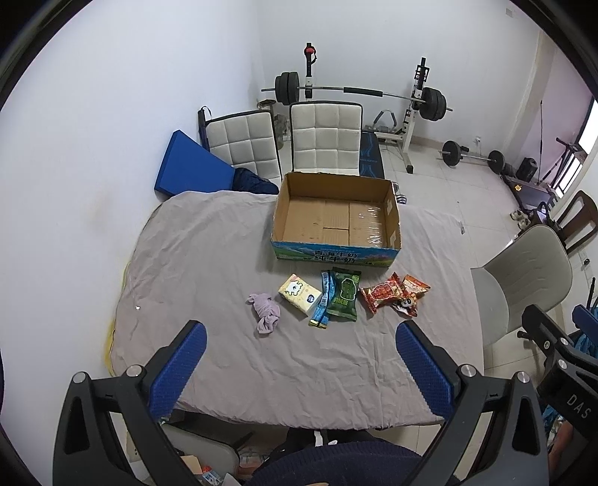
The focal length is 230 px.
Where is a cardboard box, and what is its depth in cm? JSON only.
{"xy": [335, 218], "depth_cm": 70.6}
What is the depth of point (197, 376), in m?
0.46
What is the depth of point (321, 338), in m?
0.52
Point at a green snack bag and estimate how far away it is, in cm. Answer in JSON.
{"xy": [341, 306], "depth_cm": 54.4}
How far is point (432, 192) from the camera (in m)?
1.81
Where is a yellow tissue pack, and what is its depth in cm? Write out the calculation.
Location: (304, 296)
Edge pixels: (284, 282), (316, 305)
Size in the image = sqrt((316 - 284)^2 + (305 - 282)^2) = 39 px
True size ≈ 9.9 cm
Distance = focal length * true size / size in the image = 230 * 9.9 / 39 = 58.4 cm
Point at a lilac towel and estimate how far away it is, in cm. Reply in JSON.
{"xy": [268, 311], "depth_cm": 53.1}
